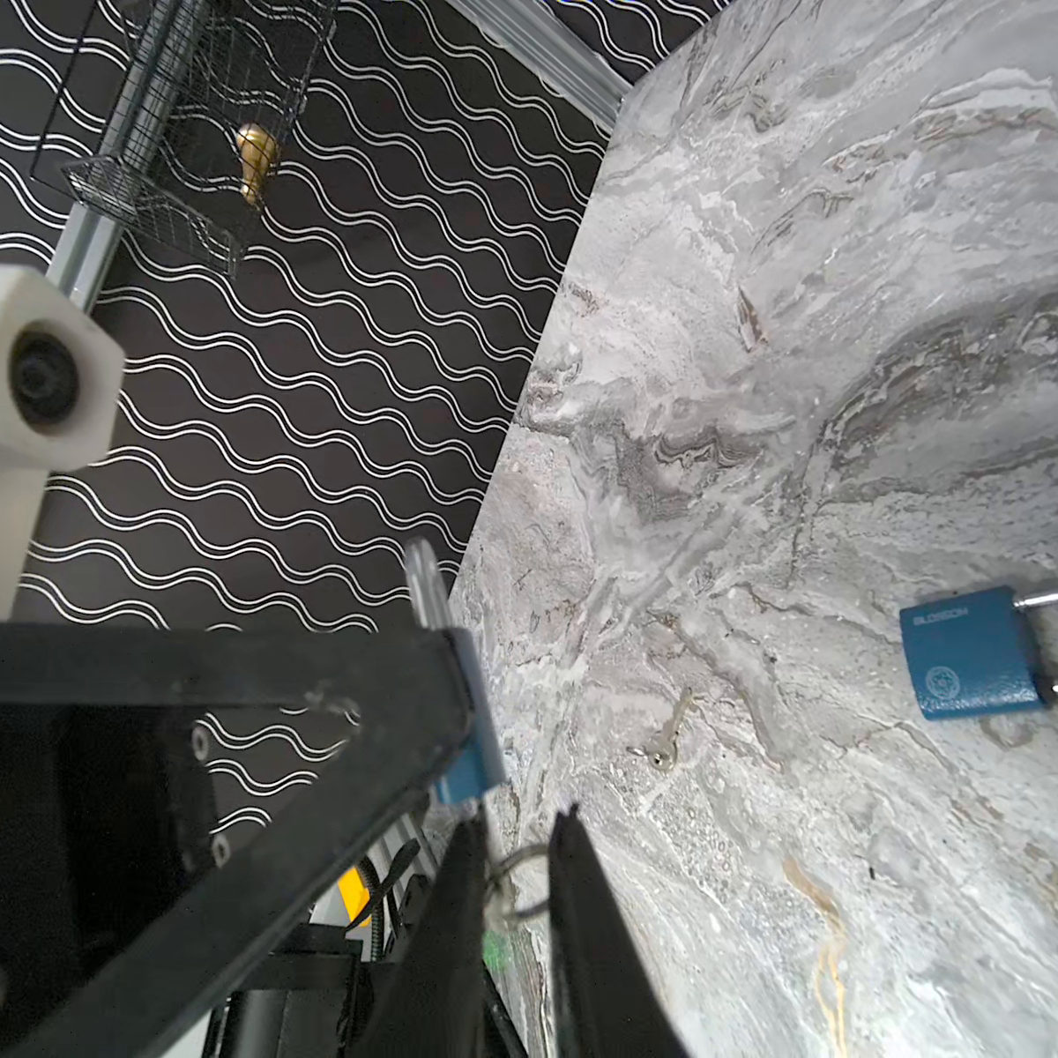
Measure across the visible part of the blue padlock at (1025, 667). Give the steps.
True size ≈ 3.4 cm
Endpoints: (1018, 594), (1030, 708)
Apparent size = √((1030 − 1018)² + (708 − 594)²) = 115 px
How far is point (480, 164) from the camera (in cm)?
64.3
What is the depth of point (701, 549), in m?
0.332
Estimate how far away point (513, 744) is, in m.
0.428
